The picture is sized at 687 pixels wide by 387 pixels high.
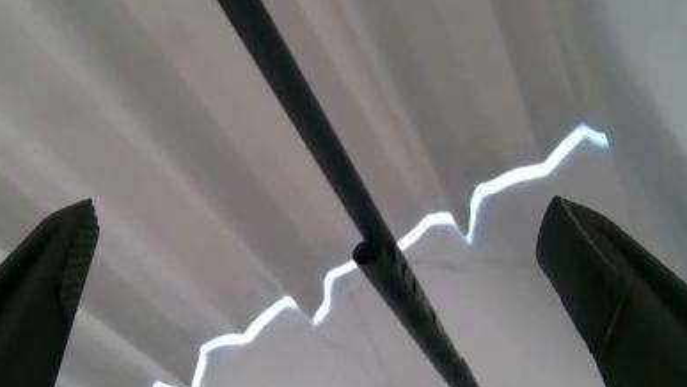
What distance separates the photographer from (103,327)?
123.1 centimetres

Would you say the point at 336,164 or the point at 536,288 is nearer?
the point at 336,164

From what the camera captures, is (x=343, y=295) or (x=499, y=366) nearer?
(x=499, y=366)

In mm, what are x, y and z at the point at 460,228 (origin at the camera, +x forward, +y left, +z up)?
(1358, -262, -82)

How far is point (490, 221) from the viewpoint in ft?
4.403

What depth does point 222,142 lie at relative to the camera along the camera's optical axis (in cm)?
112.1

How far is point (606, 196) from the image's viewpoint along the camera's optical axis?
4.139 feet

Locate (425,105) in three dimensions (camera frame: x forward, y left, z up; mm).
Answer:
(1209, -159, 175)

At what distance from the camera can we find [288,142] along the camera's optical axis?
116.2cm

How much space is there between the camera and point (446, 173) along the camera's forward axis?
4.249 feet

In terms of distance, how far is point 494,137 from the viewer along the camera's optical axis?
1313 mm

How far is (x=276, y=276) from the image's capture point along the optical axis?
1.276 m

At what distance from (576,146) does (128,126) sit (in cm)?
97.7

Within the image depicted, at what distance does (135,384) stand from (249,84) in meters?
0.811

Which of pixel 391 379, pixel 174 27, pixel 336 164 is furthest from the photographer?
pixel 391 379

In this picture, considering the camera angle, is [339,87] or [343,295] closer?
[339,87]

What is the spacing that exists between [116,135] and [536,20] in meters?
0.830

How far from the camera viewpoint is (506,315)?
116.8 centimetres

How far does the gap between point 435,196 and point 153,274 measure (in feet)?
2.136

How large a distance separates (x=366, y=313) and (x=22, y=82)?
2.773 feet

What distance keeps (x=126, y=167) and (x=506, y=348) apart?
0.804 m

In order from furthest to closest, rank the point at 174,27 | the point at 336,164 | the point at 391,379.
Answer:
the point at 391,379
the point at 174,27
the point at 336,164

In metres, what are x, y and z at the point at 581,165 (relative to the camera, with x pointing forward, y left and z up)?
(1.339, -0.514, 0.057)
